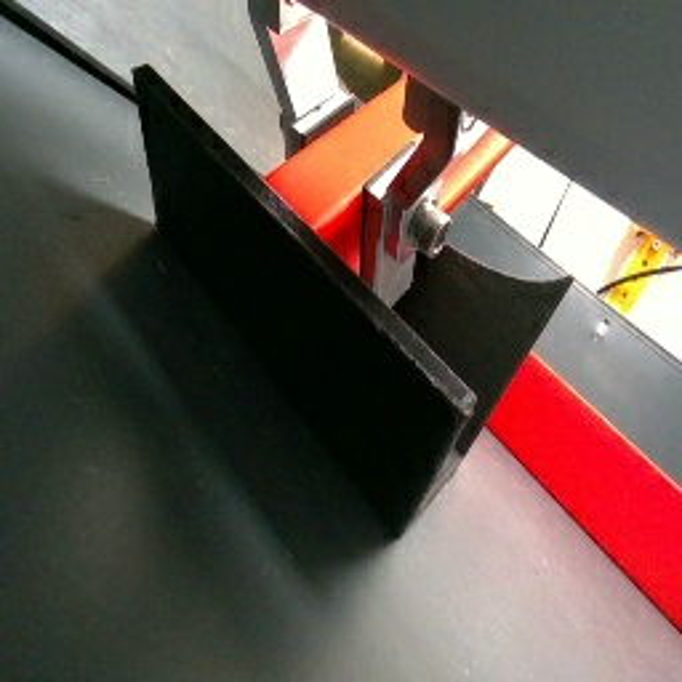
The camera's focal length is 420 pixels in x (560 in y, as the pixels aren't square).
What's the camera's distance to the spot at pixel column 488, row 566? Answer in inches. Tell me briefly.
Somewhere near 5.3 inches.
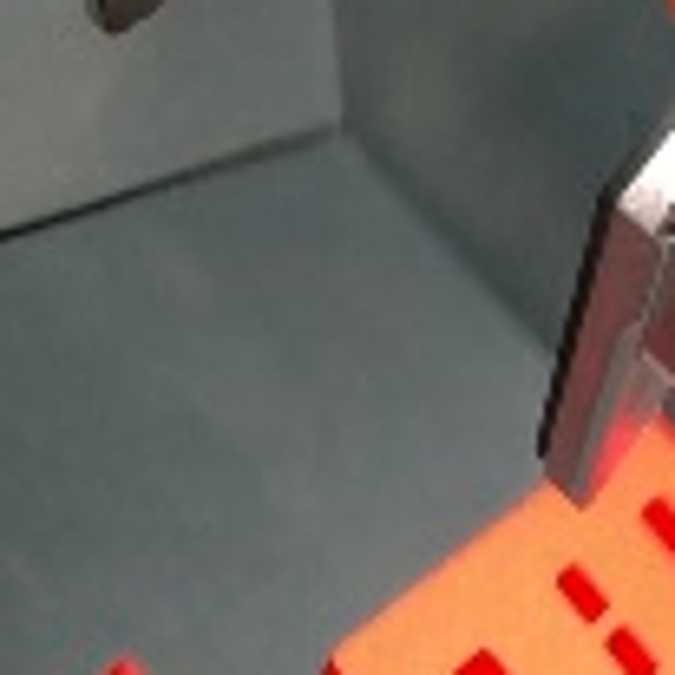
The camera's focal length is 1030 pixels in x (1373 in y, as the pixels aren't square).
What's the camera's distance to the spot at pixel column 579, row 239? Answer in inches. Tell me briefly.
Somewhere near 22.1 inches.
